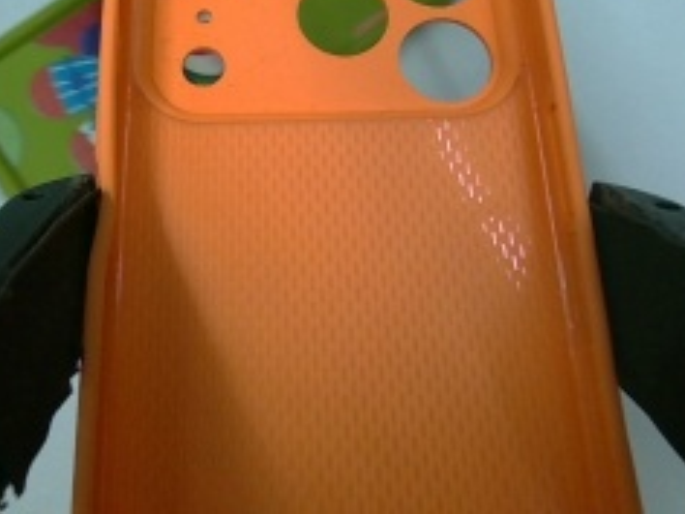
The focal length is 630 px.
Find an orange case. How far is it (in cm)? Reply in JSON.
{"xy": [346, 344], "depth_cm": 8.3}
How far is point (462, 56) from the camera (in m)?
0.190
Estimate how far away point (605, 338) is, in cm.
8.0
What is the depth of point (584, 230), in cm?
8.3
